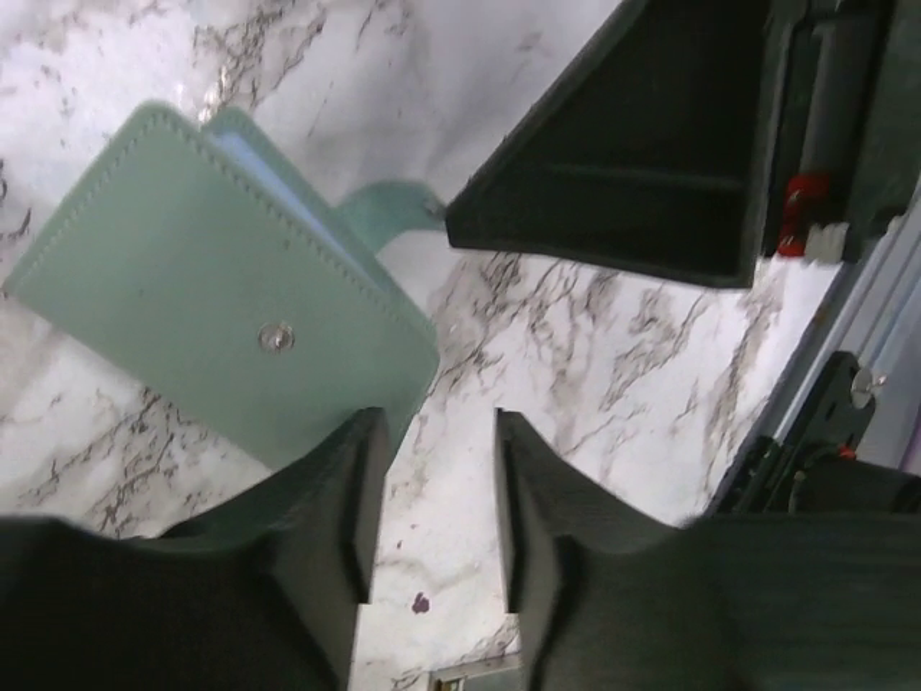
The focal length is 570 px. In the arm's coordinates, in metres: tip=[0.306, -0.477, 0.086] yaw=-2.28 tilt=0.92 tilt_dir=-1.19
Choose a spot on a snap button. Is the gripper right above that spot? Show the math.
Snap button: pixel (274, 339)
Going straight down, the gripper lands at: (417, 415)
Gap right in the picture ≈ -0.039 m
Gap up in the picture ≈ 0.023 m
Picture right, in the arm's axes = (cos(yaw), sin(yaw)) = (cos(-2.28), sin(-2.28)) = (-0.651, -0.759)
Picture up, in the arm's axes = (-sin(yaw), cos(yaw)) = (0.759, -0.651)
Move = gap right × picture right + gap up × picture up = -0.039 × (-0.651, -0.759) + 0.023 × (0.759, -0.651) = (0.043, 0.015) m
New position = tip + move = (0.306, -0.477) + (0.043, 0.015) = (0.349, -0.462) m
Length of the move = √(0.043² + 0.015²) = 0.046 m
Lined up (within 0.02 m)? 0.046 ≥ 0.02, so no
